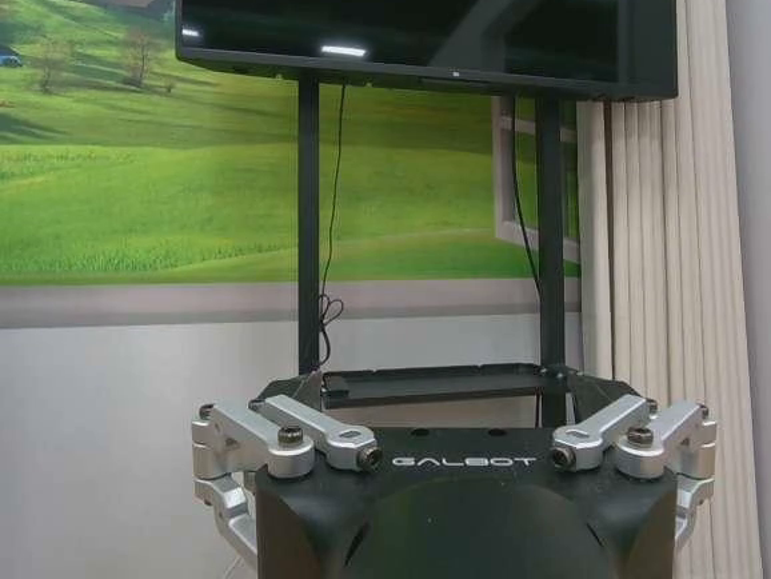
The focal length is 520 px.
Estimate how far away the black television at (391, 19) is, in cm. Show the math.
Actual size ~ 94.9 cm
Edges: (176, 19), (675, 19)
Size in pixels = 675 - 176 = 499 px
Depth = focal length * actual size / size in pixels = 520 * 94.9 / 499 = 98.9 cm
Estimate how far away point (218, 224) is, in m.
1.10
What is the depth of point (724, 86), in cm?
118.6
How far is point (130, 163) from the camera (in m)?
1.07
